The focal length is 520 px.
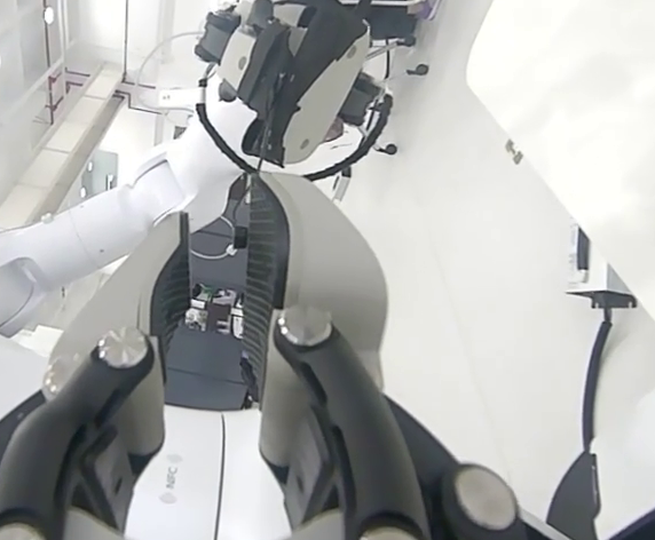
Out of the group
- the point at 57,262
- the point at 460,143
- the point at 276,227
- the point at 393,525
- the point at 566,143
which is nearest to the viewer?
the point at 393,525

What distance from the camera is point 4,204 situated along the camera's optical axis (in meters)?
5.72

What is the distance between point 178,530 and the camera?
0.39 m

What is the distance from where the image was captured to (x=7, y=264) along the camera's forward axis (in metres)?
0.54

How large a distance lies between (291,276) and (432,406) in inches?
86.70

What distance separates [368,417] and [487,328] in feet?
6.29

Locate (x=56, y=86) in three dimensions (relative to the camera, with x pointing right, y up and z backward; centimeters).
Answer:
(-397.1, 270.5, -656.5)

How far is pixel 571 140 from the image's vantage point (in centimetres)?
50.6

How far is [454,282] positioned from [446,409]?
1.570 ft

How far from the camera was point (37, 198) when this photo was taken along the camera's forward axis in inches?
228.09

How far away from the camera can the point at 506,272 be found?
1.87 metres

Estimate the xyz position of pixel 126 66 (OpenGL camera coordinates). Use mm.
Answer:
(-2989, 3041, -6856)

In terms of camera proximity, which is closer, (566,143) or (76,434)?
(76,434)

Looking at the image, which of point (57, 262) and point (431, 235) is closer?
point (57, 262)

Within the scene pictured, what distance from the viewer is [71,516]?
0.06 meters

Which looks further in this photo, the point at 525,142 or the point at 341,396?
the point at 525,142

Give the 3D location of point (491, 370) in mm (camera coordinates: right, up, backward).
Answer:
(493, -303, -1866)

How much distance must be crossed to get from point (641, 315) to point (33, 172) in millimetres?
6608

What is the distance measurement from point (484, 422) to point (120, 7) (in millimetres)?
7162

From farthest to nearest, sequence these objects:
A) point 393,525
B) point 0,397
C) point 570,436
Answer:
point 570,436, point 0,397, point 393,525

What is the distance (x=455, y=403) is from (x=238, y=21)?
6.458 feet

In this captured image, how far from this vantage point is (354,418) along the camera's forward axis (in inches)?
3.15

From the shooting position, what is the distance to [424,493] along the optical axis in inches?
3.22
